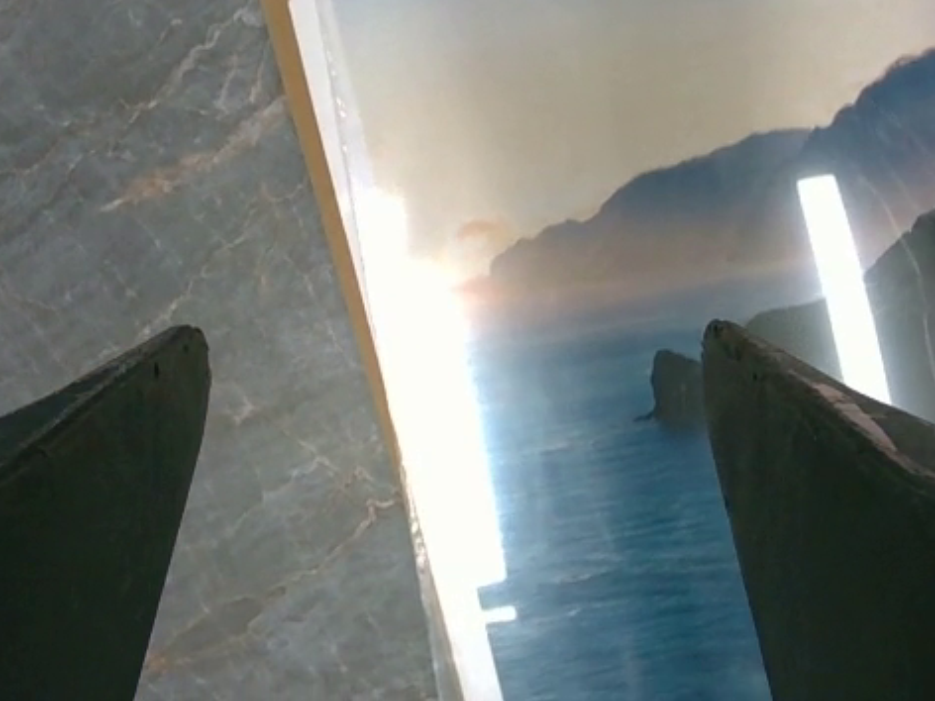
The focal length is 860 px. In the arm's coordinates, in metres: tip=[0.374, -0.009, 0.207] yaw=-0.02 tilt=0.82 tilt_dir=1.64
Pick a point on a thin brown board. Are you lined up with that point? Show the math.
Thin brown board: pixel (302, 131)
Spot straight below the gripper: (502, 245)
Gap right in the picture ≈ -0.079 m
Gap up in the picture ≈ 0.045 m
Picture right, in the arm's axes = (cos(yaw), sin(yaw)) = (cos(-0.02), sin(-0.02)) = (1.000, -0.020)
Picture up, in the arm's axes = (-sin(yaw), cos(yaw)) = (0.020, 1.000)
Move = gap right × picture right + gap up × picture up = -0.079 × (1.000, -0.020) + 0.045 × (0.020, 1.000) = (-0.078, 0.047) m
Target = tip + move = (0.374, -0.009) + (-0.078, 0.047) = (0.296, 0.038) m
Distance to move = √((-0.078)² + 0.047²) = 0.091 m
Lined up (within 0.02 m)? 0.091 ≥ 0.02, so no
